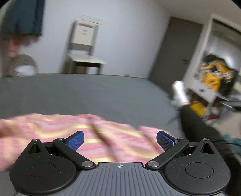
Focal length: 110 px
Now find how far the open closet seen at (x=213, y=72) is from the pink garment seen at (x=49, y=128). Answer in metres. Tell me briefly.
Looks like 2.21 m.
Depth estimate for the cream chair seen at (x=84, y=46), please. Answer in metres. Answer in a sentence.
It's roughly 1.46 m from the lens.
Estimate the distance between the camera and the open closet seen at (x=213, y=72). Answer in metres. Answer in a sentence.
That's 1.39 m.
